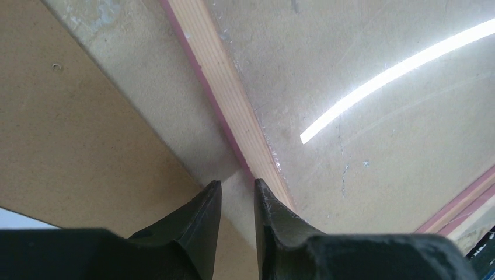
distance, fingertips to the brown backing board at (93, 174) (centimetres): 7.7
